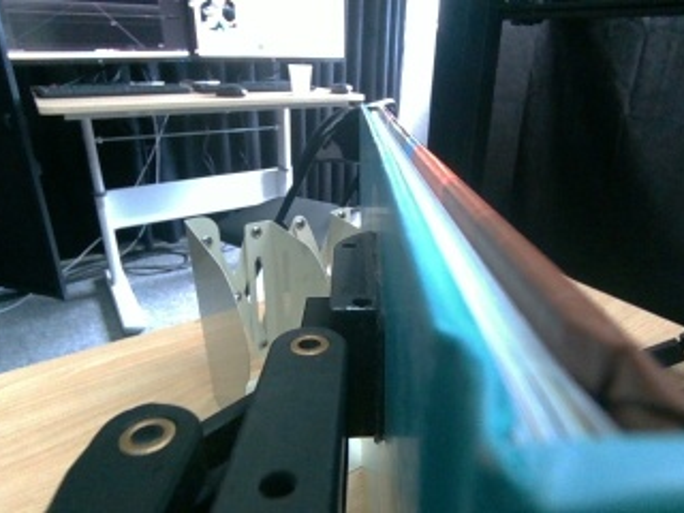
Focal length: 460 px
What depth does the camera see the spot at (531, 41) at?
approximately 1.55 metres

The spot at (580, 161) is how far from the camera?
approximately 1.48 metres

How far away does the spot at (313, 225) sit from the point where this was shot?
approximately 1.31 metres

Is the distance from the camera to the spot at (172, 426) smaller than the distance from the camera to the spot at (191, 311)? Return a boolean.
true

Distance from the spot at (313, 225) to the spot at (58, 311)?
approximately 1.08 metres

